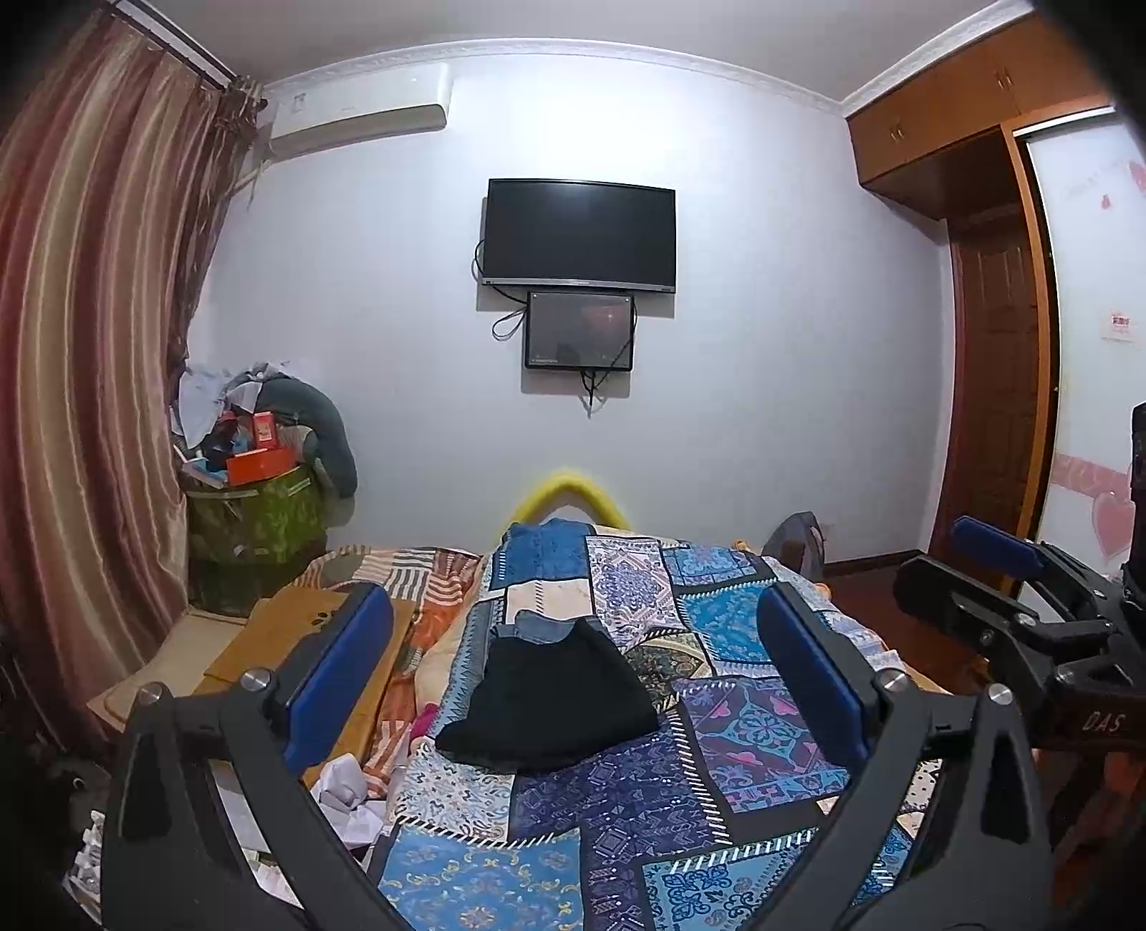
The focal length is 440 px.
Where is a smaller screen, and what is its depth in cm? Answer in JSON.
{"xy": [581, 329], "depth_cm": 153.2}
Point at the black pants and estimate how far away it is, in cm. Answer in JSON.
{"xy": [551, 706], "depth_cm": 46.5}
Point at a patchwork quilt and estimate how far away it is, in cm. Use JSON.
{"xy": [715, 786], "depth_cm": 32.2}
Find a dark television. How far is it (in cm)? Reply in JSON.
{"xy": [581, 233], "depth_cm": 146.0}
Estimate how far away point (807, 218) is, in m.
1.560
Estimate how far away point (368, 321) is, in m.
1.514
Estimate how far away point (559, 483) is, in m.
1.674
